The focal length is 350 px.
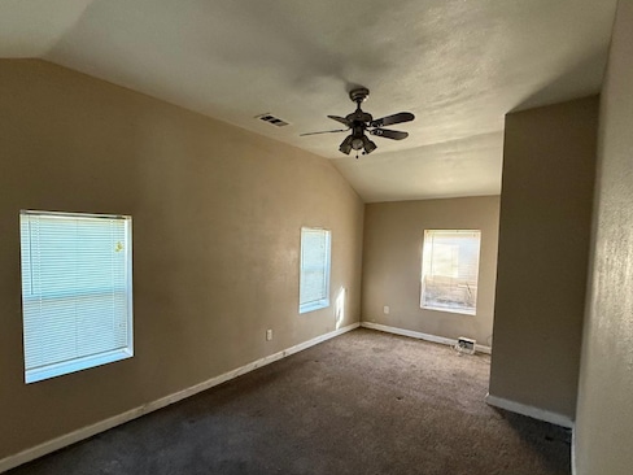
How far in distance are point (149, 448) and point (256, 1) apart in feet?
9.64

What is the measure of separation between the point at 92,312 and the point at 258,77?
7.35 feet

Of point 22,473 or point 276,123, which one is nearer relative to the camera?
point 22,473

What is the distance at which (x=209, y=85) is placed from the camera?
2790 millimetres

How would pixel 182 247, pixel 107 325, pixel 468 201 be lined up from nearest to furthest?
pixel 107 325, pixel 182 247, pixel 468 201

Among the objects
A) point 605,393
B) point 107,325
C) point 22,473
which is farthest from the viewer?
point 107,325

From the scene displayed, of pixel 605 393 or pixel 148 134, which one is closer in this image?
pixel 605 393

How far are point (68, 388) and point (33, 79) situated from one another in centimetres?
217

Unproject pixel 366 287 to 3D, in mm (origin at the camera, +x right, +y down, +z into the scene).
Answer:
(855, 914, 6406)

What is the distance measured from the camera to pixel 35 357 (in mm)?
2264

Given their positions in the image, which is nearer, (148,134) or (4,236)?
(4,236)

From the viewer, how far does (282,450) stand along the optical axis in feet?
8.16

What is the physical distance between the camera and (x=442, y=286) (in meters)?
5.72

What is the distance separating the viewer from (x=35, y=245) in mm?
2270

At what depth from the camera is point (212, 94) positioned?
2959 millimetres

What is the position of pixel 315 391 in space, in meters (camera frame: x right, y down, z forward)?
(-0.02, 1.58, 3.55)

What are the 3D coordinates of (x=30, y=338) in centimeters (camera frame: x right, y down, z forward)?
(-200, 70, 223)

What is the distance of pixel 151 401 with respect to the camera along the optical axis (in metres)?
2.92

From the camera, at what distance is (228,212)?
3.69 meters

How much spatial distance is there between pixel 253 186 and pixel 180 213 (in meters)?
1.03

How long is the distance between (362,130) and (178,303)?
2.23 metres

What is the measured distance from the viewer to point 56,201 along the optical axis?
2.33m

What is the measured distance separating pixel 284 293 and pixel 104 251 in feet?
7.62
